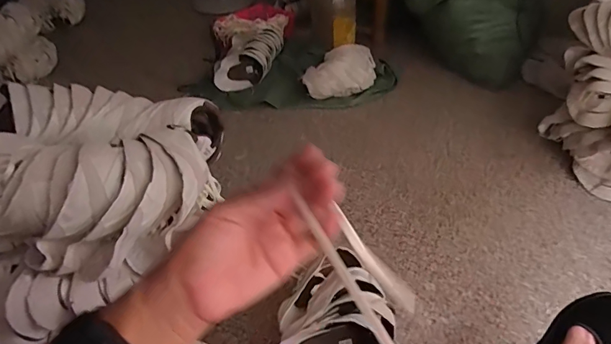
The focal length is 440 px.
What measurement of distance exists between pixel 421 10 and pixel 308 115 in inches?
21.44

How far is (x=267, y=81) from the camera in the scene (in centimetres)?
169.4

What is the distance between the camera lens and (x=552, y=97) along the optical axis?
1.600m

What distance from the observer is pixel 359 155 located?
135.5cm

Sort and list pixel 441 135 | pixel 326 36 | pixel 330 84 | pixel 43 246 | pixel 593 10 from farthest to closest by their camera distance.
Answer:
pixel 326 36, pixel 330 84, pixel 441 135, pixel 593 10, pixel 43 246

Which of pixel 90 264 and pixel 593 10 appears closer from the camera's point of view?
pixel 90 264

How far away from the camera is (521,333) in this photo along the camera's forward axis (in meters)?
0.887

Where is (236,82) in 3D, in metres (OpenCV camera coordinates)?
(-0.267, -0.346, 1.681)

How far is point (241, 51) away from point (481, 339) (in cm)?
129.7

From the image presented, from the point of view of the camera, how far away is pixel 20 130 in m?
0.660

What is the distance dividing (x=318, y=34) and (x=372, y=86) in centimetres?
34.7

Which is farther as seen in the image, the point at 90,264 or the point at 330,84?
the point at 330,84

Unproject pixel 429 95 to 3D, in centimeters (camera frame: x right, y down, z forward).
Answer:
(45.5, -27.9, 160.2)

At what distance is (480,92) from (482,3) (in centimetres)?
31.3

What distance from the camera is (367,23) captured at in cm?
200.0

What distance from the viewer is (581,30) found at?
119.7cm

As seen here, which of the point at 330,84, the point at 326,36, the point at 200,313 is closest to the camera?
the point at 200,313

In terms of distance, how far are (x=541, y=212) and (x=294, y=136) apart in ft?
2.500

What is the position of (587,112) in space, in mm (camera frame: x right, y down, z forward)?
(744, -158, 1151)

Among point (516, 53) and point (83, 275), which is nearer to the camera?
point (83, 275)

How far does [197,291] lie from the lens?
0.301 metres

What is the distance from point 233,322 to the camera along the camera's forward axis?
0.904m

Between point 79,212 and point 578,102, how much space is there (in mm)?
1225
